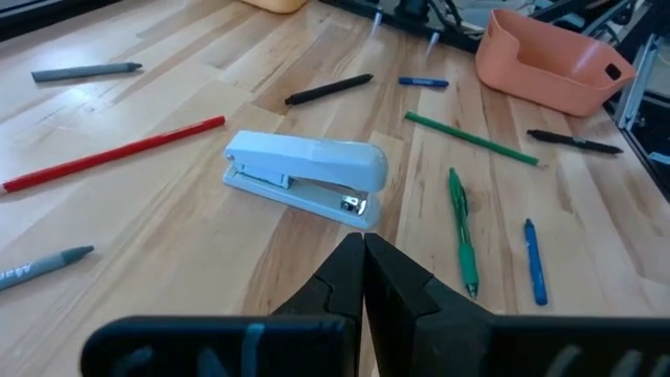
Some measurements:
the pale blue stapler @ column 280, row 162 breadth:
5.2 centimetres
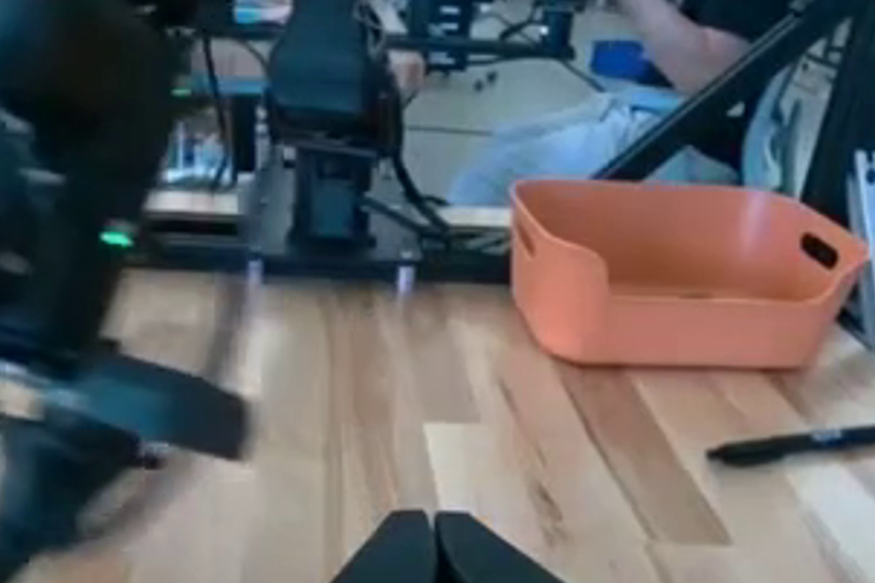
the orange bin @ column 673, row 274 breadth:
20.0 centimetres
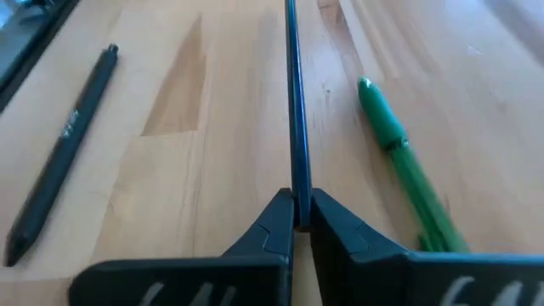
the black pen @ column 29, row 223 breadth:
1.1 centimetres
